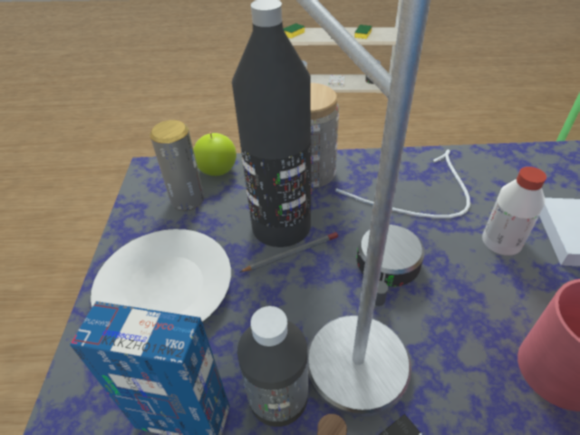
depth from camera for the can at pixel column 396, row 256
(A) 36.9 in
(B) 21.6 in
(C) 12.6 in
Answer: B
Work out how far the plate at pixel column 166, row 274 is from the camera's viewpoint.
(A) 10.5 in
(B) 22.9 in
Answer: B
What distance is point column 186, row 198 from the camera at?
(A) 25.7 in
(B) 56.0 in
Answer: A
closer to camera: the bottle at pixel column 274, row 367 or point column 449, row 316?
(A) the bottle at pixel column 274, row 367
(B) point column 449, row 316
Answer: A
